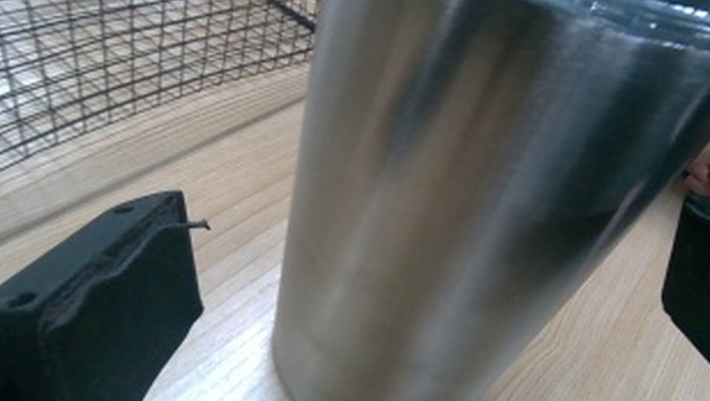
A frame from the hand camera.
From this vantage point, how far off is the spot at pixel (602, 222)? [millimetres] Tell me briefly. The depth is 93 mm.
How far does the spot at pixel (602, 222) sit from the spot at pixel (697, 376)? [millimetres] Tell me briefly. I get 184 mm.
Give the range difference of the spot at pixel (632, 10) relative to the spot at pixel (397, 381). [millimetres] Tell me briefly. Estimated -73 mm.
